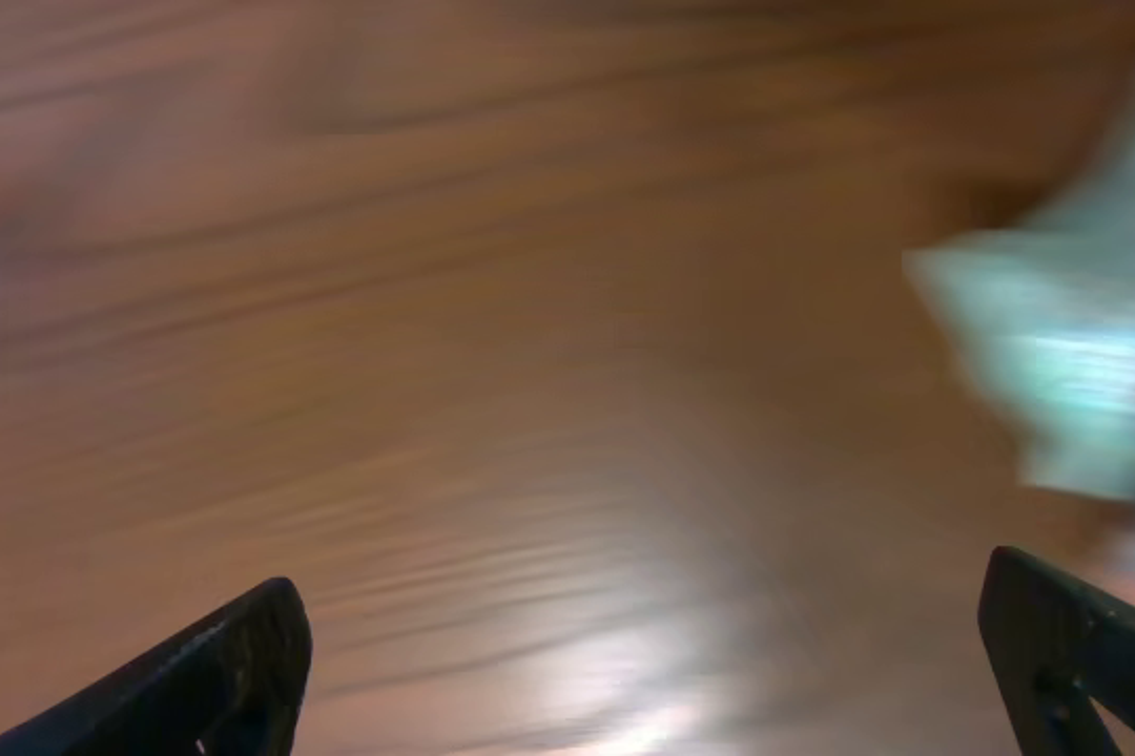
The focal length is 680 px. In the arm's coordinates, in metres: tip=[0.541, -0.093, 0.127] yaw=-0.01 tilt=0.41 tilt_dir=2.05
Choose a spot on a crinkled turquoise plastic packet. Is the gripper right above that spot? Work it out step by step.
Crinkled turquoise plastic packet: pixel (1117, 305)
Spot straight below the gripper: (709, 455)
Offset right in the picture ≈ 0.115 m
Offset up in the picture ≈ 0.048 m
Picture right, in the arm's axes = (cos(yaw), sin(yaw)) = (cos(-0.01), sin(-0.01)) = (1.000, -0.010)
Picture up, in the arm's axes = (-sin(yaw), cos(yaw)) = (0.010, 1.000)
Move = offset right · picture right + offset up · picture up = 0.115 · (1.000, -0.010) + 0.048 · (0.010, 1.000) = (0.115, 0.047) m
Goal = tip + move = (0.541, -0.093) + (0.115, 0.047) = (0.656, -0.046) m
Length of the move = √(0.115² + 0.047²) = 0.124 m
Lined up (within 0.02 m)? 0.124 ≥ 0.02, so no
